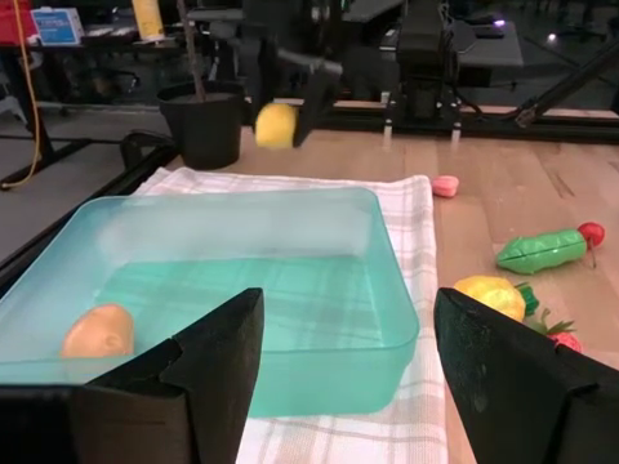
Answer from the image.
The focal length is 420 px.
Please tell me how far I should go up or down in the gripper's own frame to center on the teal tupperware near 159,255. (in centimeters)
9.8 cm down.
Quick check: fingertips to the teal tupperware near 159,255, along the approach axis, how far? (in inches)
10.7 in.
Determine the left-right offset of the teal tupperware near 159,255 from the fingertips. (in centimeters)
15.8 cm left.
